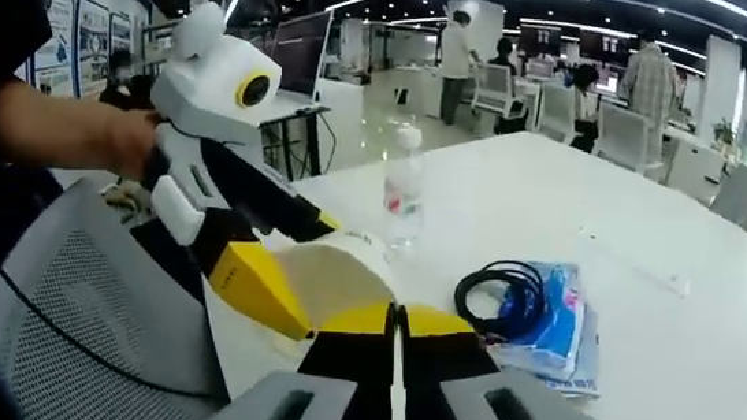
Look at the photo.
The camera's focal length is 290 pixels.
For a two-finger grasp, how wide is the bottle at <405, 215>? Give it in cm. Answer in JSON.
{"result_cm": 5.0}
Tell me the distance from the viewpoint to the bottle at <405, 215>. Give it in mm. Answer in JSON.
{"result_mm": 394}
